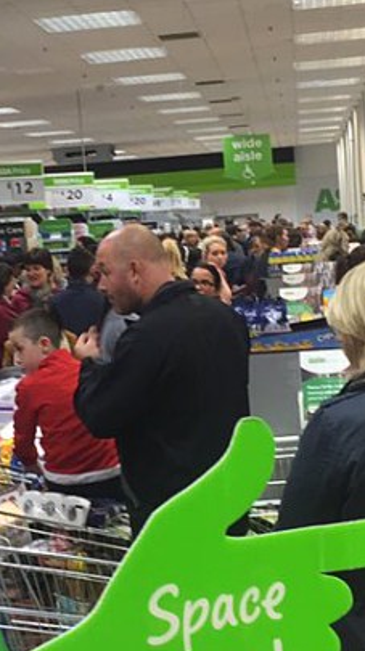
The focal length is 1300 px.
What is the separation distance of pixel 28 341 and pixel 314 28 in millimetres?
13591

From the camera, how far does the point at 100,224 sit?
24.1 meters

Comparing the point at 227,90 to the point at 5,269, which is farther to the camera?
the point at 227,90

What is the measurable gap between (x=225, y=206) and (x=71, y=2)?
31723 mm

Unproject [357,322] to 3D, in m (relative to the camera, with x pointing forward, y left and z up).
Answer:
(2.58, -0.34, 0.01)

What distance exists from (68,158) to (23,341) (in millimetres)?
29062

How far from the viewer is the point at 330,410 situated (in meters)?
2.45

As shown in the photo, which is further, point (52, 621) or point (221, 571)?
point (52, 621)

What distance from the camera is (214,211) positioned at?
45595mm

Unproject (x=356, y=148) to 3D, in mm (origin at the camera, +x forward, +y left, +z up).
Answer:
(31638, -4167, 4267)

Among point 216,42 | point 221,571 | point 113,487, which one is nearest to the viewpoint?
point 221,571

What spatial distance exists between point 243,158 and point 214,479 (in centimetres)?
2522

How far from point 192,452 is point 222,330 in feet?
1.18

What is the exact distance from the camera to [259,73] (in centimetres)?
2177

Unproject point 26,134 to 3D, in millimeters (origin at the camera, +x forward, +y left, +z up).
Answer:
(28682, 3469, 4261)

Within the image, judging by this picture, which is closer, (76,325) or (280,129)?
(76,325)

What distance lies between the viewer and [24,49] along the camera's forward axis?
16.5 meters

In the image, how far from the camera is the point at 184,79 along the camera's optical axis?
21613 mm

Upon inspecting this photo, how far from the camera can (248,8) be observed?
607 inches

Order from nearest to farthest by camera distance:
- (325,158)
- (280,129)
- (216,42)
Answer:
1. (216,42)
2. (280,129)
3. (325,158)

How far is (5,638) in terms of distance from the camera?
297 centimetres

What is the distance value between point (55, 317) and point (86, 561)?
2047mm

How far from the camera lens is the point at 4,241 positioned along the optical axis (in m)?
19.2
